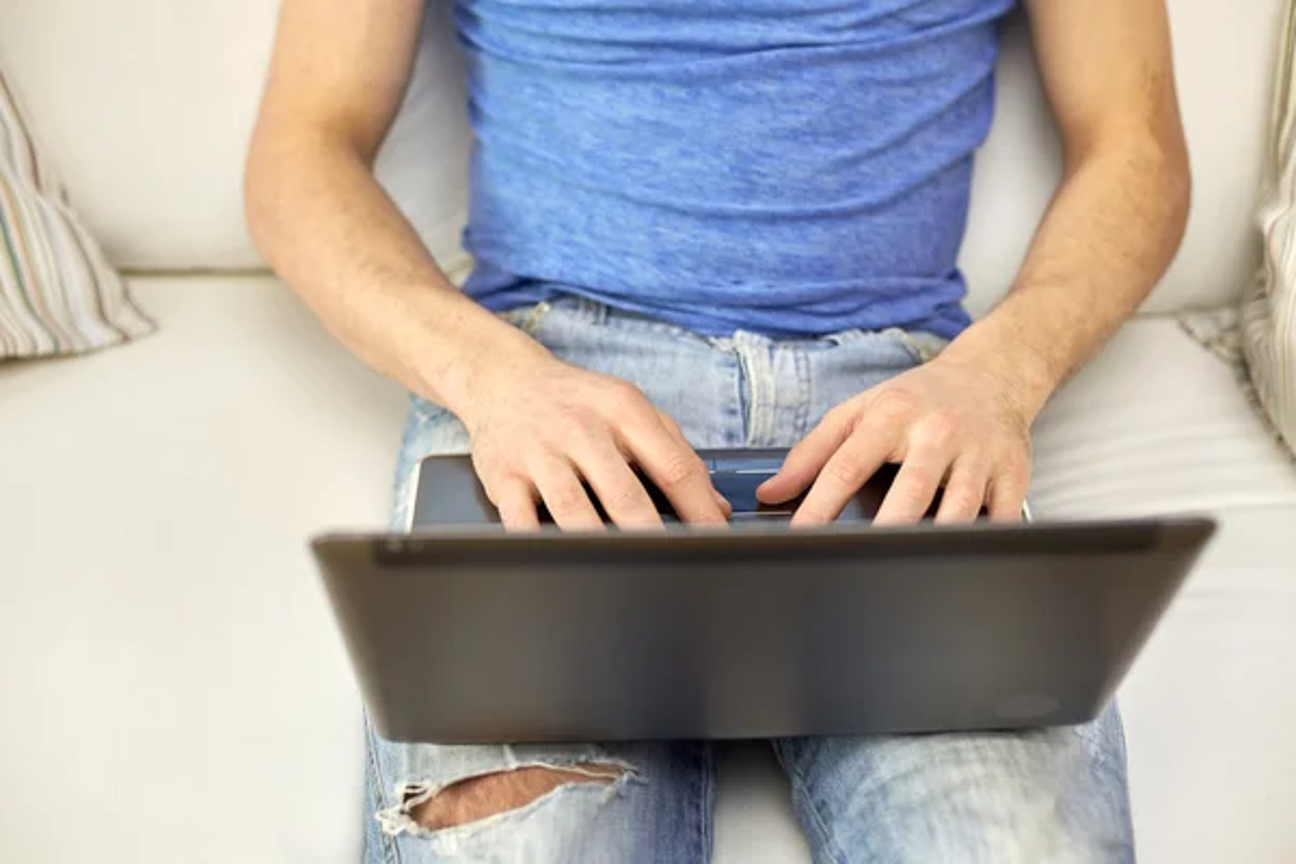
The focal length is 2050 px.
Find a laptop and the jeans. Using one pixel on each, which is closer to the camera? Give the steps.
Laptop: pixel (739, 621), depth ≈ 89.3 cm
Jeans: pixel (819, 772), depth ≈ 107.0 cm
Depths: 89.3 < 107.0
Answer: laptop
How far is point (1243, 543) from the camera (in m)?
1.297
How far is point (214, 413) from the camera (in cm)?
136.1
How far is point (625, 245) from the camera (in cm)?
126.2
